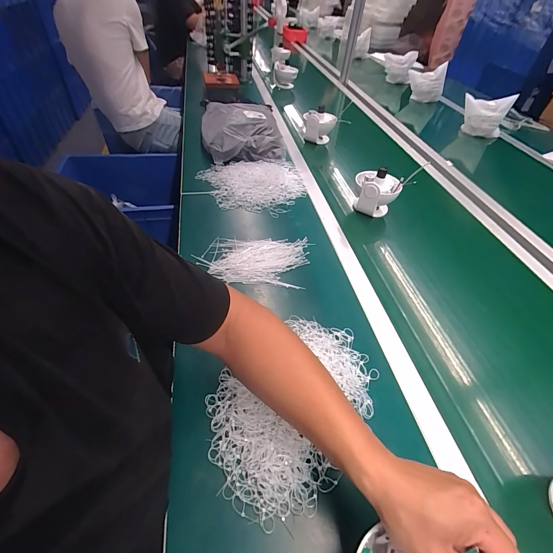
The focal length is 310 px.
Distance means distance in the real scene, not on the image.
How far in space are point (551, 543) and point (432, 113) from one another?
1.788m

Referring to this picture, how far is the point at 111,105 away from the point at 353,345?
1389 mm

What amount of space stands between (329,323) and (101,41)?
1.337m

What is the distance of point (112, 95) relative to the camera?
123.9 cm

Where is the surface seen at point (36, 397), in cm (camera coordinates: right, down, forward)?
(-15.3, 7.7, 19.5)

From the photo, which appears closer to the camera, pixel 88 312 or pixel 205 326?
pixel 88 312

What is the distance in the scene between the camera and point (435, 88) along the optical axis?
5.019ft

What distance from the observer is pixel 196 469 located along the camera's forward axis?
15.19 inches

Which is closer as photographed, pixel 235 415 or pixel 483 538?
pixel 483 538

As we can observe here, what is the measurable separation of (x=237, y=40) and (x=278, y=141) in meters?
0.602

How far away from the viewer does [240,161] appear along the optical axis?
0.909 m

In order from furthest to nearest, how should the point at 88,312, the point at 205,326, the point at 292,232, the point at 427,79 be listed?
the point at 427,79, the point at 292,232, the point at 205,326, the point at 88,312

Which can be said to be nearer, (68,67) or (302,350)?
(302,350)

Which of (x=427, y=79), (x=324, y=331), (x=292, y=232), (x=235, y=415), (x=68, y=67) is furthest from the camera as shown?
(x=68, y=67)

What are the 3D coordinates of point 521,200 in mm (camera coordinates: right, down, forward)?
(1006, -312, 1260)

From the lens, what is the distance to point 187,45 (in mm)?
1882

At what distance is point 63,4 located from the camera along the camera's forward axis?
111.3 cm

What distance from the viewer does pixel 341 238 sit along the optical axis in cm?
83.2

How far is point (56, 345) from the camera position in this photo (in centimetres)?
21.1

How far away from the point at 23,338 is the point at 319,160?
0.991 m

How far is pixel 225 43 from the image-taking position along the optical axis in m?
1.184

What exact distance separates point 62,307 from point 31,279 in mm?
26

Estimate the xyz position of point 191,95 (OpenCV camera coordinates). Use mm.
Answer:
(-338, -720, 1221)
